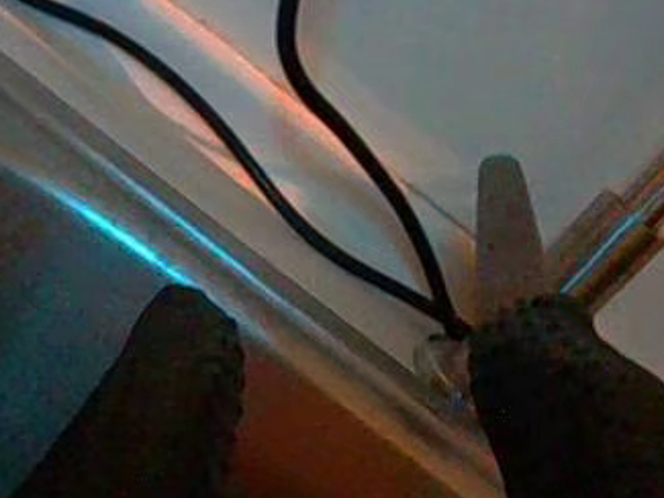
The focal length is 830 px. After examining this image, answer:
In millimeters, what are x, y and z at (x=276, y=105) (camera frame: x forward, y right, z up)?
(320, -22, 57)

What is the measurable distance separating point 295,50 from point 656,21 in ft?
0.435

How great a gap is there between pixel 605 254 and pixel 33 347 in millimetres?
185

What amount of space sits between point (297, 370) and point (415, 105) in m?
0.118

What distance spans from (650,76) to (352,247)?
12.5 cm

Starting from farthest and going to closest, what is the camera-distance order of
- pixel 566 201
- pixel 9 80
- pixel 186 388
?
pixel 566 201
pixel 9 80
pixel 186 388

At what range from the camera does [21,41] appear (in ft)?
0.959

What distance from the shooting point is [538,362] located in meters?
0.088

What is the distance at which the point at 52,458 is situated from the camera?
0.226 feet

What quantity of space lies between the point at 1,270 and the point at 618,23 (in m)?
0.229

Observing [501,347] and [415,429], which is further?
[415,429]

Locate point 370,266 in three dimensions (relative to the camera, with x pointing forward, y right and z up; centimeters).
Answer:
(31.7, 1.5, -0.7)

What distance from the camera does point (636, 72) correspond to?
0.969ft

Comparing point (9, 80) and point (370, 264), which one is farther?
point (370, 264)

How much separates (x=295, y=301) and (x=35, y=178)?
0.299ft

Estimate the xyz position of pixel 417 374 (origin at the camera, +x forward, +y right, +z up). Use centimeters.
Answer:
(28.6, 3.0, -4.4)

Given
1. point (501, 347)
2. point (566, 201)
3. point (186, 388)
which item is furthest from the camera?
point (566, 201)

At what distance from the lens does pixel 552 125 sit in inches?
12.06

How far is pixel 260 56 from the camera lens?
32.4 centimetres

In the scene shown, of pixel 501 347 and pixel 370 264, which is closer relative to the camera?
pixel 501 347

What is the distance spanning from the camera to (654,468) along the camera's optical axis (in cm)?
6.7

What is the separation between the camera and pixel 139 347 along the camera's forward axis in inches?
3.29

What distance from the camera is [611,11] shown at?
293 mm
